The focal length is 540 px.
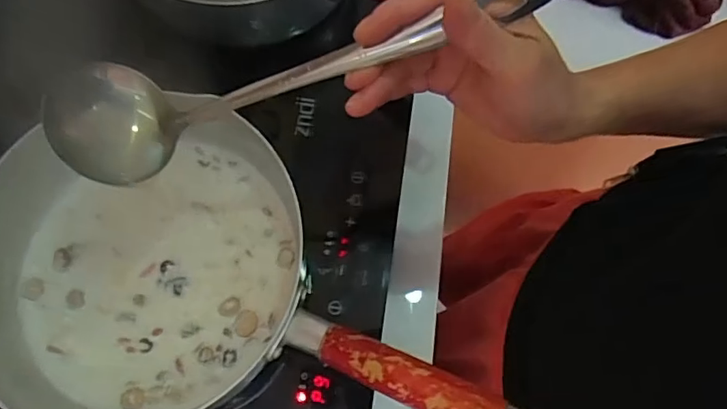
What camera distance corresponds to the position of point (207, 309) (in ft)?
1.273

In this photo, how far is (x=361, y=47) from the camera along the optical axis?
11.07 inches

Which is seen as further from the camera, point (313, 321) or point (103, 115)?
point (313, 321)

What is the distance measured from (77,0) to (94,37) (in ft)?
0.208

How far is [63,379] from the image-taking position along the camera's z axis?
367mm

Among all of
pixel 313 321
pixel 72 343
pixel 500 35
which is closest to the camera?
pixel 500 35

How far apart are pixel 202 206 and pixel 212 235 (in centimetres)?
2.6

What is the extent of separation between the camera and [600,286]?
18.07 inches

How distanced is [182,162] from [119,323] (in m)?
0.131

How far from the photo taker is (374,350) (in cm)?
31.6

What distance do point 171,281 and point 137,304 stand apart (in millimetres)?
28

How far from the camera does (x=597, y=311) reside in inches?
18.17

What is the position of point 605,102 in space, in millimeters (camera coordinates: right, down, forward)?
(134, -57, 306)

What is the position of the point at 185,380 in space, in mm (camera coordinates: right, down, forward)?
(-124, 122, 371)

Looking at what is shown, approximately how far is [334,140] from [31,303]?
271 millimetres

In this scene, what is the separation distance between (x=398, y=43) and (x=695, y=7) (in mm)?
507

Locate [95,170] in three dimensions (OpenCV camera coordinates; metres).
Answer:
(-0.145, -0.018, 0.284)

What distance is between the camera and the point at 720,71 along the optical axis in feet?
1.111

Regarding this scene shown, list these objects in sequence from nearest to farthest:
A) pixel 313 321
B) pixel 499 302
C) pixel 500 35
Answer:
pixel 500 35
pixel 313 321
pixel 499 302

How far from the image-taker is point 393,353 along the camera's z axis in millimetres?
319

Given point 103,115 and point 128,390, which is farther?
point 128,390

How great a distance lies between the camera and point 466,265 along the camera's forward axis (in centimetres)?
68.0

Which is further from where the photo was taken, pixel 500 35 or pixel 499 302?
pixel 499 302
